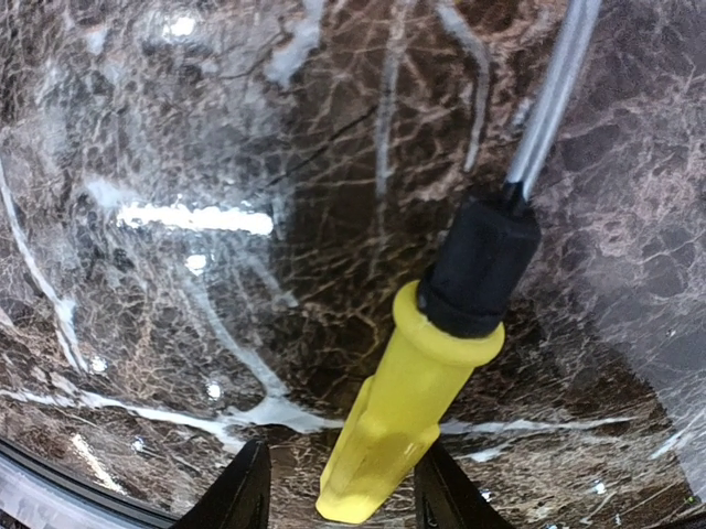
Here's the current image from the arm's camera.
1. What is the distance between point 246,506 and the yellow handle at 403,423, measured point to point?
about 4.0 cm
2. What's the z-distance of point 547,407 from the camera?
about 8.2 cm
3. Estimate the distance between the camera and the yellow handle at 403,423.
about 6.3 cm
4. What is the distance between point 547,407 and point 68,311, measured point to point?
about 12.8 cm
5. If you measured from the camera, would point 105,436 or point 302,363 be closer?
point 302,363
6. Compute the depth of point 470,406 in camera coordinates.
about 8.3 cm
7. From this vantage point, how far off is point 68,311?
about 8.4 cm
